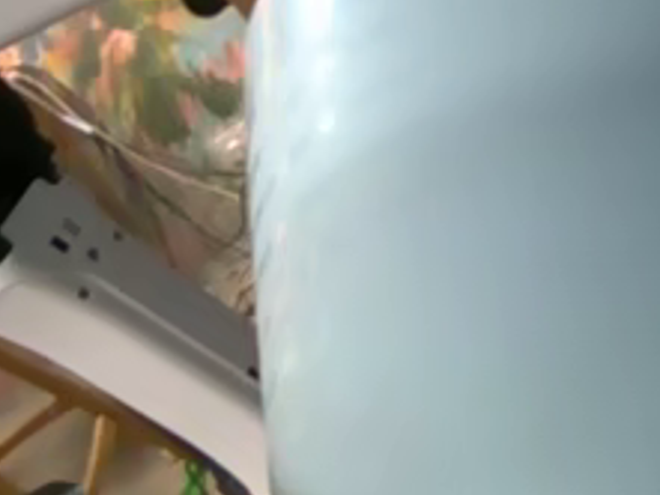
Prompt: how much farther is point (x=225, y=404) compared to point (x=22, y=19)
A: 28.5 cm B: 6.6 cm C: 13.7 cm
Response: C

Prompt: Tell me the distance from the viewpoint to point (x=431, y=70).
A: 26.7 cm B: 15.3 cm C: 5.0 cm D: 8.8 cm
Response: D

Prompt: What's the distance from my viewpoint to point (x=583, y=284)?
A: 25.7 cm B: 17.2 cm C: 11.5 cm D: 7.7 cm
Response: D

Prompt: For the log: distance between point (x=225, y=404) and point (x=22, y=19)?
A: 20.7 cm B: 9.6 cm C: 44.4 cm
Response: A

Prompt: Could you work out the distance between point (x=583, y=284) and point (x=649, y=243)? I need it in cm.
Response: 0.7 cm

